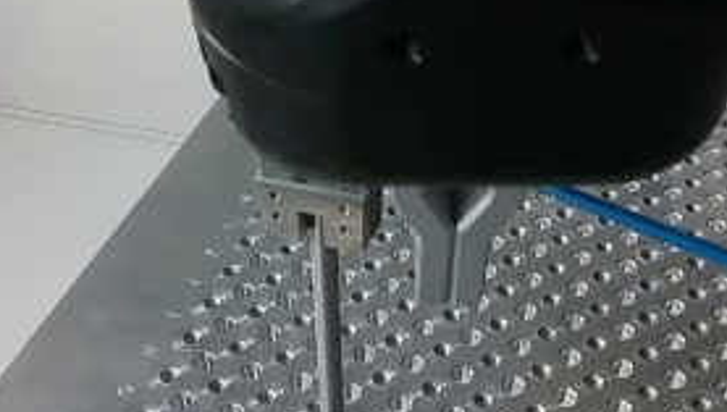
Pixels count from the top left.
[INFO] depth reading for the spot at (337,219): 20.8 centimeters
[INFO] far object the post clip at pixel (321,213) vs the spot at (80,329): the spot at (80,329)
[INFO] lens-to-spot at (683,182) distance: 40.4 centimeters
[INFO] depth of the spot at (148,263): 36.0 centimeters
[INFO] the spot at (675,224) depth from viewpoint: 38.2 centimeters
[INFO] the spot at (80,392) depth from viewpoint: 30.6 centimeters
